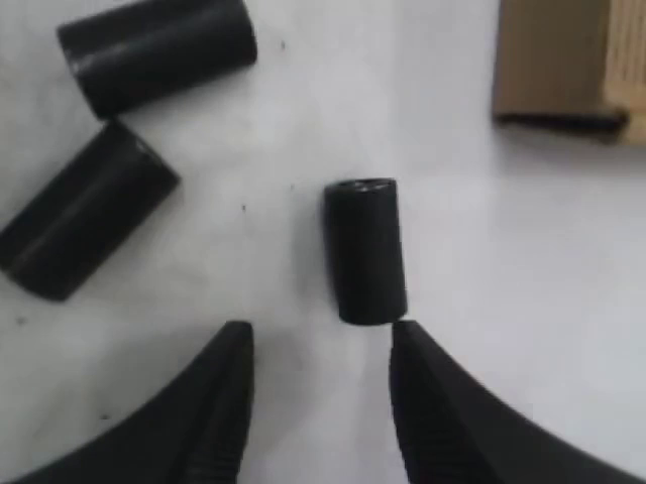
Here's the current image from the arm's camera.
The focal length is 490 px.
Prompt: Judging from the image, how far is the black sleeve at [366, 250] from the spot at [421, 386]? Answer in centimetres. A rough figure will do. Don't use digits.
Response: four centimetres

Prompt: For this photo, is the spot at [25, 104] or the spot at [280, 343] closer to the camera?
Response: the spot at [25, 104]

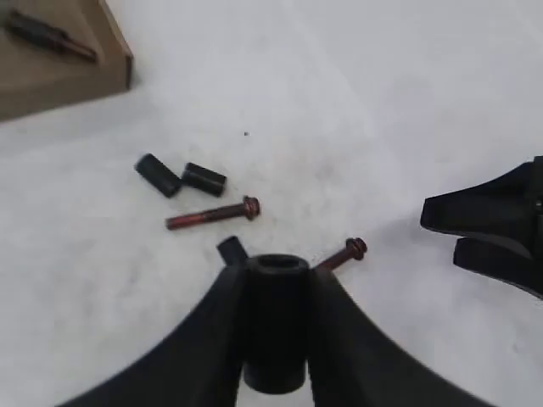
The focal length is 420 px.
Prompt: Judging from the image, how far is the black sleeve at [276, 340] from the spot at [516, 374]? Answer in centimetres. A rough figure will do. Don't use digits.
Response: thirty-four centimetres

Prompt: For this photo, is the black sleeve at [276, 340] or the spot at [405, 283] closer to the camera?
Response: the black sleeve at [276, 340]

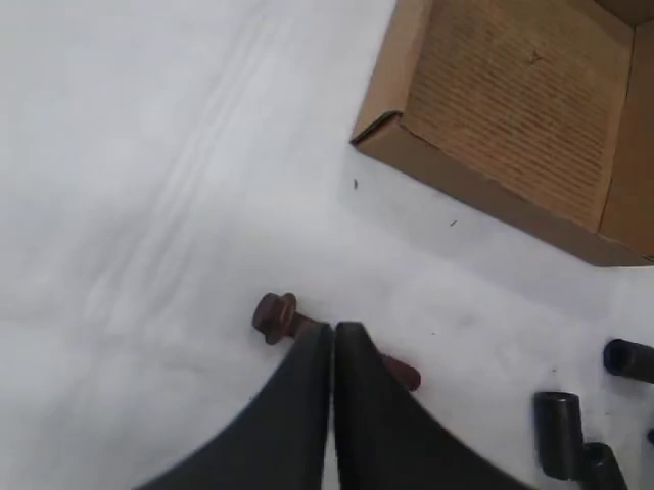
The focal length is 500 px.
Prompt: Judging from the image, how far is the bolt at [274, 316] from the spot at [535, 377]? Answer in centimetres. A rough figure will do. Don't use digits.
Response: fourteen centimetres

Prompt: For this photo, is the spot at [535, 377] or the bolt at [274, 316] closer to the camera?
Response: the bolt at [274, 316]

